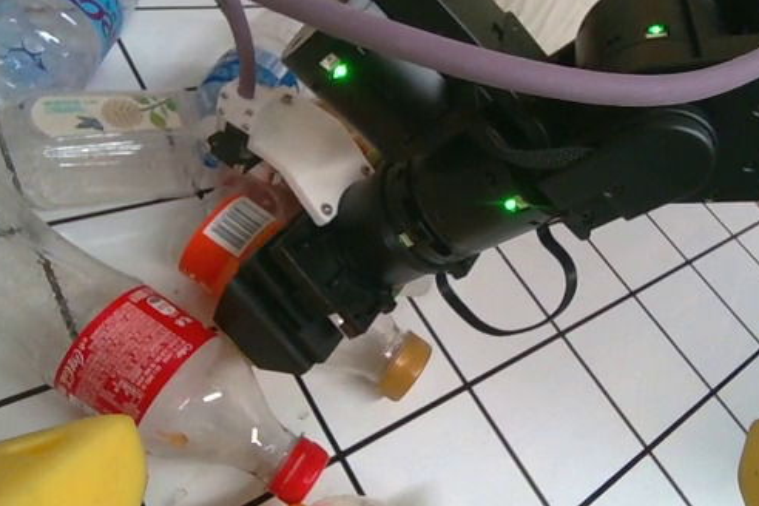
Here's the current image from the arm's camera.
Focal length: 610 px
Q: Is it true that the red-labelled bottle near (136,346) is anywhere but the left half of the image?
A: no
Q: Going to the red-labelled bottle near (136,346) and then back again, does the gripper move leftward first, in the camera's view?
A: yes
